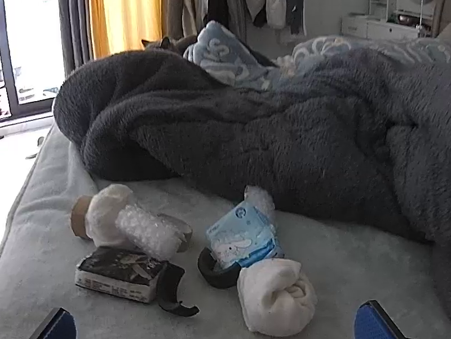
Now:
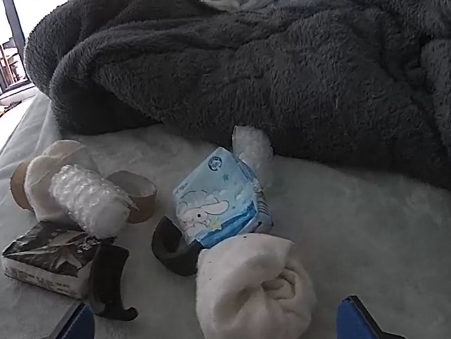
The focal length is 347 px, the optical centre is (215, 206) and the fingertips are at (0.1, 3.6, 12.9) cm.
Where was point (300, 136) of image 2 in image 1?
[294, 196]
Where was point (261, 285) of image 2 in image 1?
[285, 289]
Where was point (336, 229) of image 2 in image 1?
[322, 261]
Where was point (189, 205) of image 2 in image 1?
[221, 241]
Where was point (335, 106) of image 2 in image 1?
[322, 175]
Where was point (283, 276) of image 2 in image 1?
[296, 284]
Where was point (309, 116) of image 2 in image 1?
[302, 181]
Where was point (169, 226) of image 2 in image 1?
[209, 254]
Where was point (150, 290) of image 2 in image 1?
[199, 297]
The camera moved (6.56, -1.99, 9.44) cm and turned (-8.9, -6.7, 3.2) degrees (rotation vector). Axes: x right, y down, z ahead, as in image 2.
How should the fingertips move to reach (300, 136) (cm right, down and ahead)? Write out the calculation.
Match in image 1: (294, 196)
Lens distortion: small
With the camera's turn undone = (294, 196) rotated by (8.9, 6.7, -3.2) degrees = (338, 134)
Shift in x = 338 - 300 = 38 px
Pixels from centre = 338 - 215 = 123 px
Depth = (focal length * move right - pixels from centre * move ahead) / shift = (347 * 6.56 - 123 * 9.44) / 38 = (2276.32 - 1161.12) / 38 = 1115.2 / 38 = 29.3 cm
Right of the camera: about 7.4 cm
Down from the camera: about -6.1 cm
From the fingertips = (right, down, depth) - fingertips = (7.4, -6.1, 29.3) - (0.1, 3.6, 12.9) = (7.3, -9.7, 16.4) cm
Between the fingers? no
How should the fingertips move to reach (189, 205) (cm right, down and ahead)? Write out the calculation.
Match in image 1: (221, 241)
Lens distortion: small
With the camera's turn undone = (221, 241) rotated by (8.9, 6.7, -3.2) degrees = (262, 185)
Shift in x = 262 - 189 = 73 px
Pixels from centre = 262 - 215 = 47 px
Depth = (focal length * move right - pixels from centre * move ahead) / shift = (347 * 6.56 - 47 * 9.44) / 73 = (2276.32 - 443.68) / 73 = 1832.64 / 73 = 25.1 cm
Right of the camera = (x - centre x) * depth / focal length = (189 - 215) * 25.1 / 347 = -1.9 cm
Down from the camera = (y - centre y) * depth / focal length = (205 - 206) * 25.1 / 347 = -0.1 cm
From the fingertips = (right, down, depth) - fingertips = (-1.9, -0.1, 25.1) - (0.1, 3.6, 12.9) = (-2.0, -3.7, 12.2) cm
Between the fingers? no
